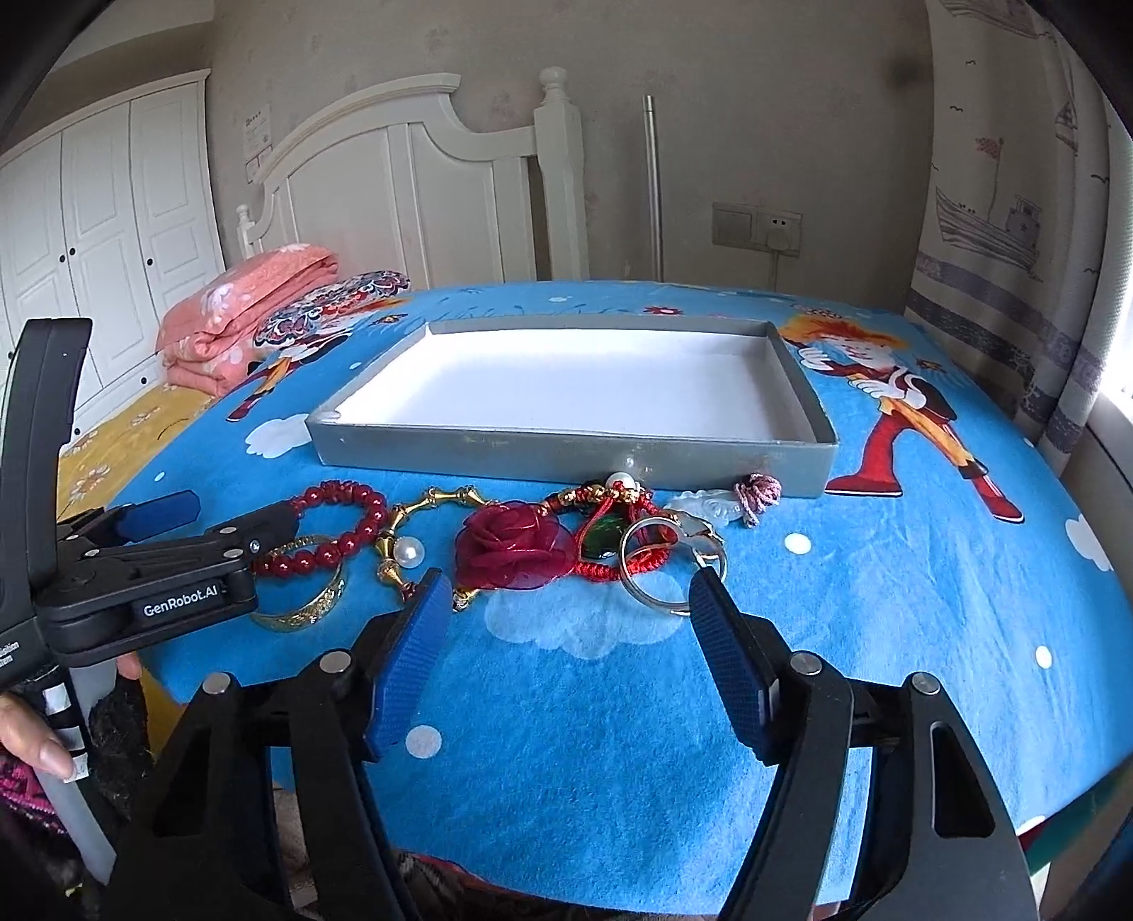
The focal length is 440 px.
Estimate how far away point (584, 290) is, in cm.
50.8
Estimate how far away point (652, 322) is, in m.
0.323
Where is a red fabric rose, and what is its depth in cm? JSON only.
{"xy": [509, 545], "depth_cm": 14.8}
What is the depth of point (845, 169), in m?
0.535
